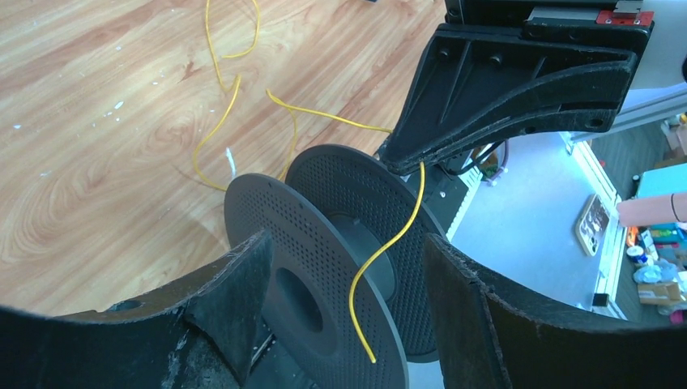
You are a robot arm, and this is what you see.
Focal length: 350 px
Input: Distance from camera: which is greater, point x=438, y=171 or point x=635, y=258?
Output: Depth comparison of point x=438, y=171 and point x=635, y=258: the farther is point x=635, y=258.
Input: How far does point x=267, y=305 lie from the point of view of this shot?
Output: From the viewpoint of this photo, point x=267, y=305 is 310 millimeters away.
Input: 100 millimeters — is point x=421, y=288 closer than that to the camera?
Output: No.
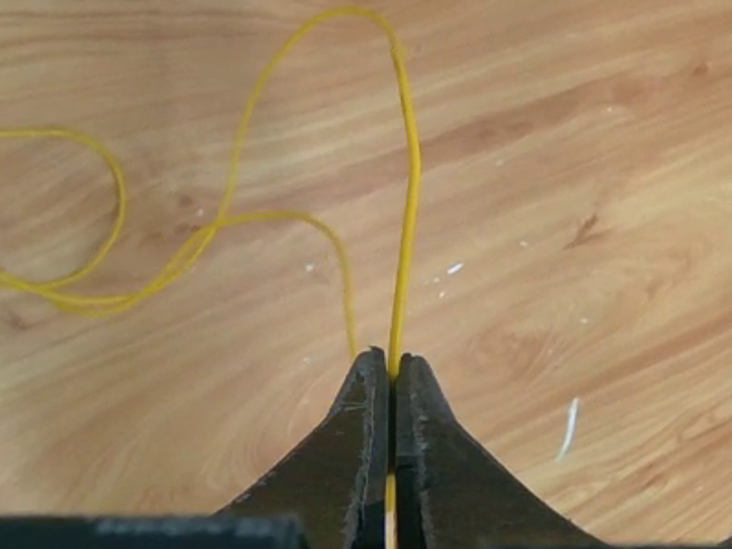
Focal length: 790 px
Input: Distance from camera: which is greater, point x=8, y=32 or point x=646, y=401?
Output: Depth comparison of point x=8, y=32 and point x=646, y=401: the farther is point x=646, y=401.
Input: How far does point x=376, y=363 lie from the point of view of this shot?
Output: From the viewpoint of this photo, point x=376, y=363 is 134 millimeters away.
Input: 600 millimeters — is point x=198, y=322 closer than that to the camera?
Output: Yes.
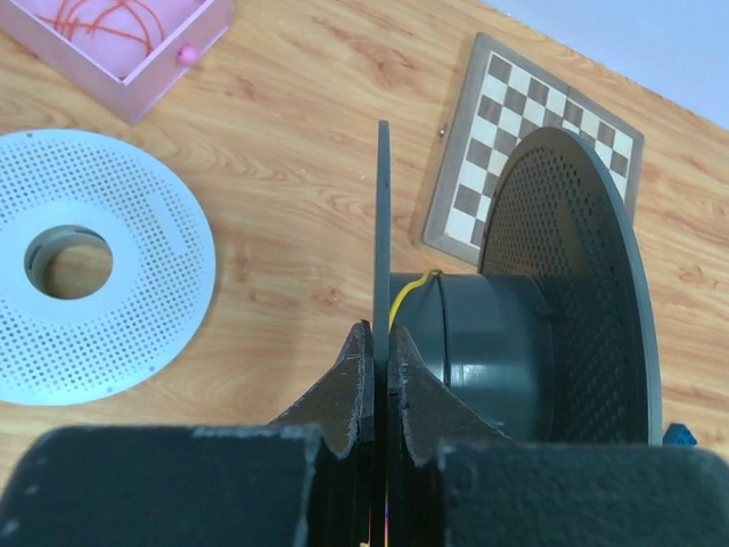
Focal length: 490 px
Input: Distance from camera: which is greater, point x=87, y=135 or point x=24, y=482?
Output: Depth comparison of point x=87, y=135 and point x=24, y=482: the farther is point x=87, y=135.
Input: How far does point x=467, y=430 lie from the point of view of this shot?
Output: From the viewpoint of this photo, point x=467, y=430 is 75 millimeters away.
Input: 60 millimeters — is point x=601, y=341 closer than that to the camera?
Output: No.
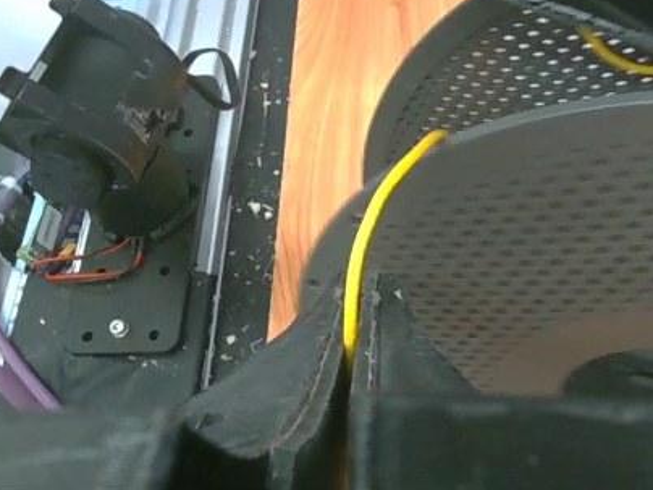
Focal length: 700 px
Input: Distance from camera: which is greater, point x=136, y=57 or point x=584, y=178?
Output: Depth comparison of point x=136, y=57 and point x=584, y=178: the farther is point x=136, y=57.
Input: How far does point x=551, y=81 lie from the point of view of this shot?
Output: From the viewpoint of this photo, point x=551, y=81 is 174 millimeters away.
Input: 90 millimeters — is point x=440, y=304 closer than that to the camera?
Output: No.
